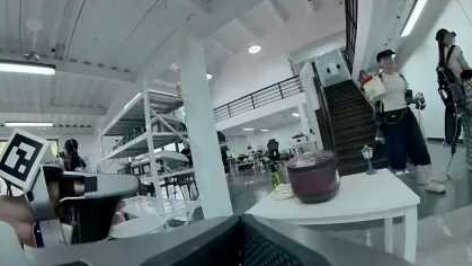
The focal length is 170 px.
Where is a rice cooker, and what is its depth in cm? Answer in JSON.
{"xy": [313, 178], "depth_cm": 74.7}
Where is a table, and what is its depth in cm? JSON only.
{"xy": [371, 197], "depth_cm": 65.0}
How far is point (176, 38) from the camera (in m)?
2.013
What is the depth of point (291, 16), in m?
6.703
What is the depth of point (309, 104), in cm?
304.9
